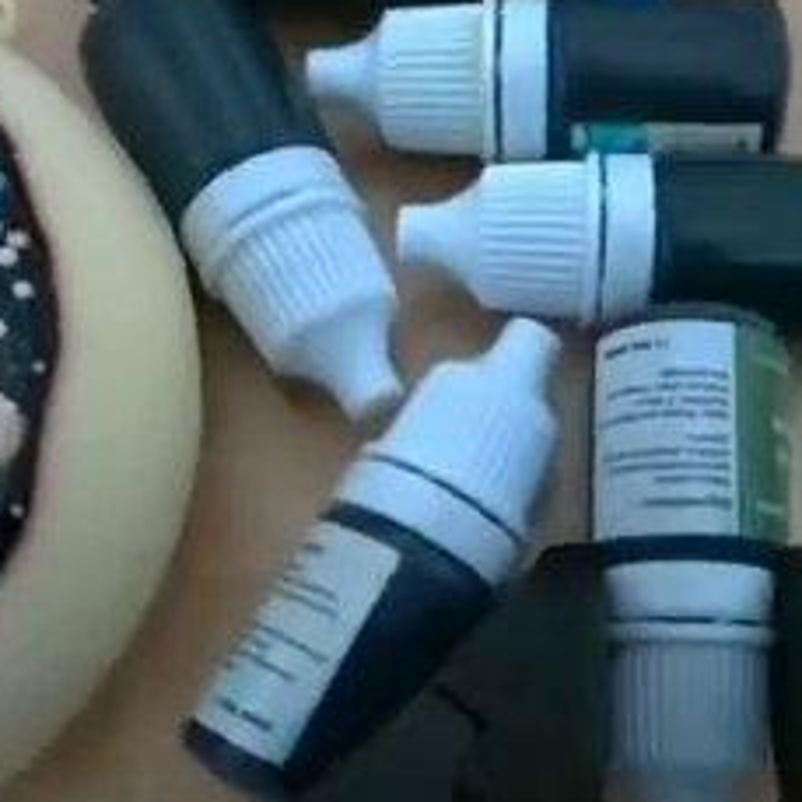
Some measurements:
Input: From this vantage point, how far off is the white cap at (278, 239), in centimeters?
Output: Close to 10.9 centimeters.
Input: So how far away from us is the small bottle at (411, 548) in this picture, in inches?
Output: 3.9 inches.
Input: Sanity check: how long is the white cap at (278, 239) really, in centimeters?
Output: Around 2.7 centimeters, longest side.
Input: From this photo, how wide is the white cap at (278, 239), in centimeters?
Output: 1.4 centimeters wide.
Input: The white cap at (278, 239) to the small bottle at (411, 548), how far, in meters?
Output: About 0.033 meters.
